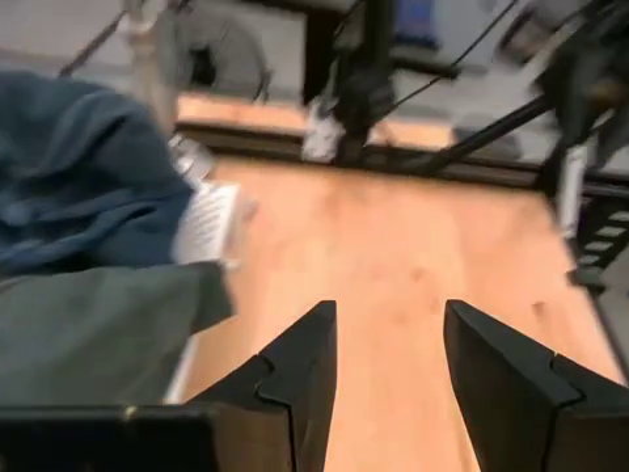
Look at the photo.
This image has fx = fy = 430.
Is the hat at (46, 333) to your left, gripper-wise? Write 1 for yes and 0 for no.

1

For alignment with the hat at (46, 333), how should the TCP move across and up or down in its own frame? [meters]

Left 0.181 m / down 0.075 m.

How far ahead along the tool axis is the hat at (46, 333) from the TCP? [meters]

0.107 m.

